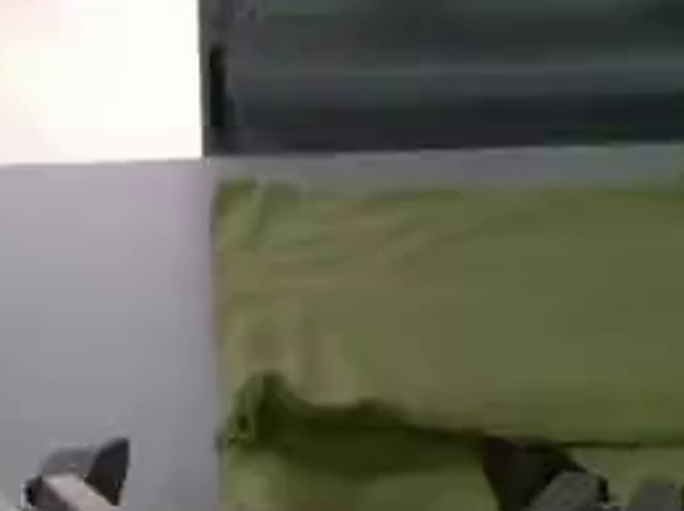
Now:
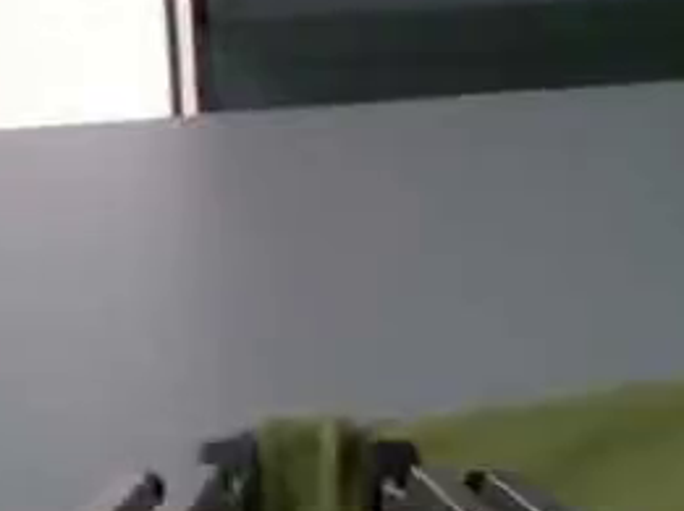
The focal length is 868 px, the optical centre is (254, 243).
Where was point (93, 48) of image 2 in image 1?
[137, 138]
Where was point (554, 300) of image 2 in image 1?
[415, 285]
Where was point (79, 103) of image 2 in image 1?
hidden
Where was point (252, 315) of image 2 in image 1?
[176, 287]
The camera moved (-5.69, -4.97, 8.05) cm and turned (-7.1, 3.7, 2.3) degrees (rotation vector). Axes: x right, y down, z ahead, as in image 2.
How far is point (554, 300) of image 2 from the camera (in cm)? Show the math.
In image 1: (415, 285)
Lens distortion: small
With the camera's turn undone = (415, 285) rotated by (7.1, -3.7, -2.3) degrees = (357, 172)
Parallax in x = 357 - 554 = -197 px
Pixels from centre = 357 - 254 = 103 px
Depth = (focal length * move right - pixels from centre * move ahead) / parallax = (868 * (-5.69) - 103 * 8.05) / (-197) = (-4938.92 - 829.15) / (-197) = -5768.07 / (-197) = 29.3 cm
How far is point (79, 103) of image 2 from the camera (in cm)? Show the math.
In image 1: hidden, so can't triangulate
Depth ~ 159.8 cm
